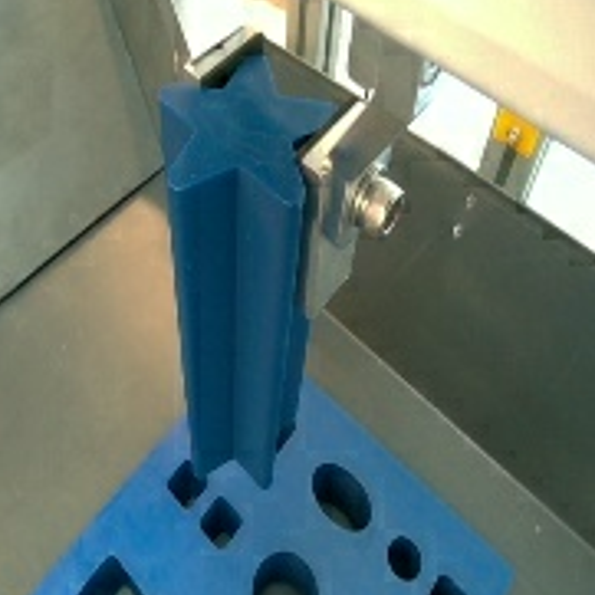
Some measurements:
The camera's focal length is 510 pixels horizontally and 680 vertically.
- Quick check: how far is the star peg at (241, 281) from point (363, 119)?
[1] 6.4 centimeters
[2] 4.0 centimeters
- 2
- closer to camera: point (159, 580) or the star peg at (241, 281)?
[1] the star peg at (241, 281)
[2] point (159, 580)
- 1
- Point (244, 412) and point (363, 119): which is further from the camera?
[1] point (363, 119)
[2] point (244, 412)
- 2
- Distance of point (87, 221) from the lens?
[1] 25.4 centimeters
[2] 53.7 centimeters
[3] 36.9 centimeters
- 2
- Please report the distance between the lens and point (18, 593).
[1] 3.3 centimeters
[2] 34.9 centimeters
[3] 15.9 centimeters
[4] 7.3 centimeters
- 2
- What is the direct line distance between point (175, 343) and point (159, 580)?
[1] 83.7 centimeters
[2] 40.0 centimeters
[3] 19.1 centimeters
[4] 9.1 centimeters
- 3
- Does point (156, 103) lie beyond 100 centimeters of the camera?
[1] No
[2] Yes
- 1
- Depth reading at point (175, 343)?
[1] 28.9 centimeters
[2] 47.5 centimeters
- 2
